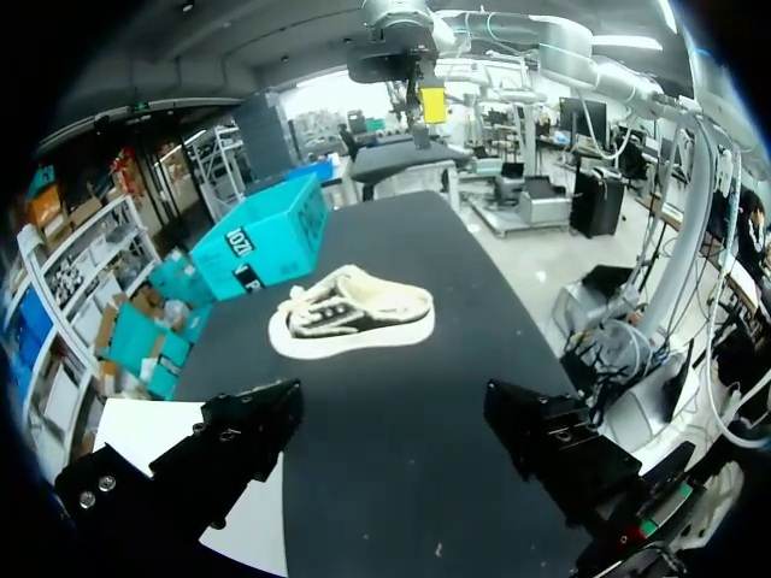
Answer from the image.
[request] Relative to the camera, what is the 3D location of the shoebox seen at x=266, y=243? Give three values in cm along the axes x right, y down, z forward.
[reply] (-26.7, -11.1, 48.7)
[request] Estimate the offset from the camera to the shoe in cm, expressed along x right, y down, z forward.
[reply] (-4.7, 1.8, 31.5)
